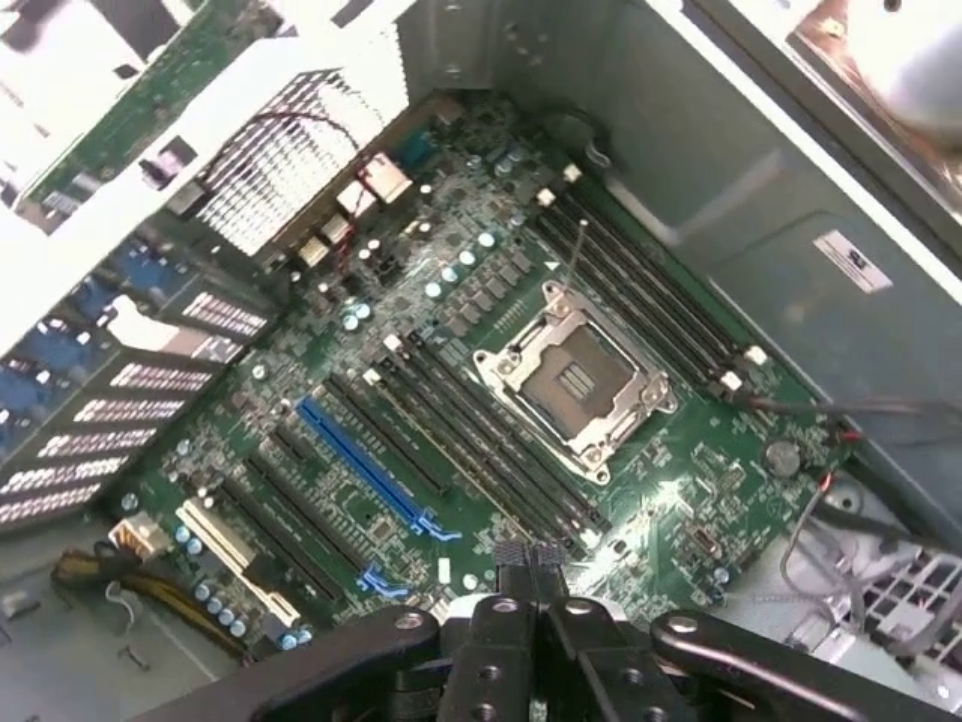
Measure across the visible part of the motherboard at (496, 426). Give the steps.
Real span ≈ 30.9 cm
Endpoints: (276, 647), (669, 254)
Span in pixels = sqrt((669 - 276)^2 + (647 - 254)^2) = 556 px
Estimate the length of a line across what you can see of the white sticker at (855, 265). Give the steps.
Real span ≈ 3.1 cm
Endpoints: (824, 236), (881, 289)
Span in pixels = sqrt((881 - 824)^2 + (289 - 236)^2) = 78 px
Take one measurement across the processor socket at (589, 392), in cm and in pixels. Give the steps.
Real span ≈ 8.3 cm
Endpoints: (523, 329), (630, 432)
Span in pixels = sqrt((630 - 523)^2 + (432 - 329)^2) = 149 px
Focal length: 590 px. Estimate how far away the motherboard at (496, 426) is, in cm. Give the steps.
Distance from the camera = focal length * real span / span in pixels = 590 * 30.9 / 556 = 32.8 cm
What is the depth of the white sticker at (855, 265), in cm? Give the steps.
Distance from the camera = focal length * real span / span in pixels = 590 * 3.1 / 78 = 23.4 cm
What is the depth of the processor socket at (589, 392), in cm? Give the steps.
Distance from the camera = focal length * real span / span in pixels = 590 * 8.3 / 149 = 32.9 cm
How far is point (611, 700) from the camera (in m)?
0.07
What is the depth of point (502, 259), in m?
0.34
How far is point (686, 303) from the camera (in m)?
0.34
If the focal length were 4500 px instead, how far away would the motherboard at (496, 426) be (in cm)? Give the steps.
Distance from the camera = focal length * real span / span in pixels = 4500 * 30.9 / 556 = 250.1 cm
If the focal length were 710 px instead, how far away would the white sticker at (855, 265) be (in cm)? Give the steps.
Distance from the camera = focal length * real span / span in pixels = 710 * 3.1 / 78 = 28.2 cm
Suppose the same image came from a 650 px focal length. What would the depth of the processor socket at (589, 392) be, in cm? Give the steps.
Distance from the camera = focal length * real span / span in pixels = 650 * 8.3 / 149 = 36.2 cm
